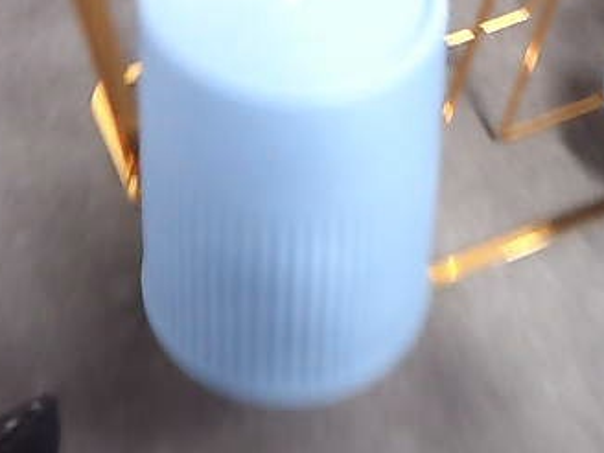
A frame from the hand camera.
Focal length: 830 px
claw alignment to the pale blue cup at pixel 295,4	Left by 1cm, up by 6cm.
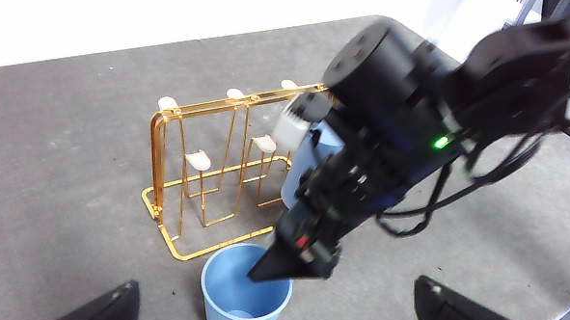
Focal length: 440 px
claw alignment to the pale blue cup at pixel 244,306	Left by 4cm, down by 20cm.
